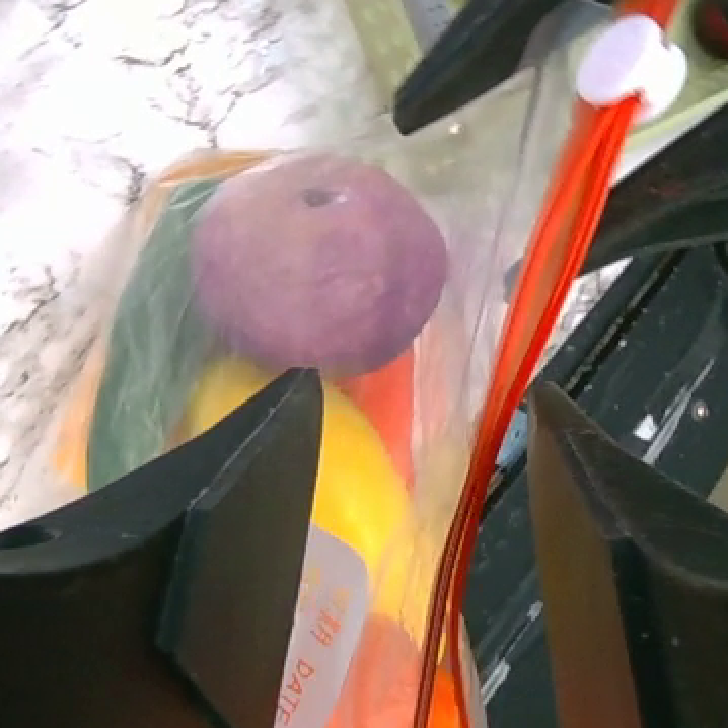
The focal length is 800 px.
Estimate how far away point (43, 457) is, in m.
0.305
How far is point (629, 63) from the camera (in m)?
0.121
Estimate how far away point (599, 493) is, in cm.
9.2
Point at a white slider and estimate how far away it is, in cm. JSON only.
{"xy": [633, 57], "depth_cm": 12.0}
